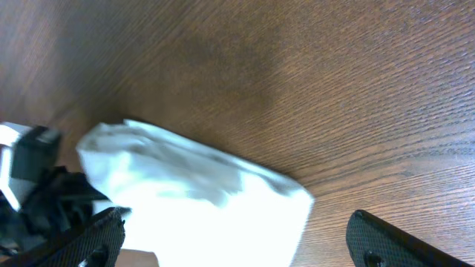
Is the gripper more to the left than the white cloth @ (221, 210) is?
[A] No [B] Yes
A
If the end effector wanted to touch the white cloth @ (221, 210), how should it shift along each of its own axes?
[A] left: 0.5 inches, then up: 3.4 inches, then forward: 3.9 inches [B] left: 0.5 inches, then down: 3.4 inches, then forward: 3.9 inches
B
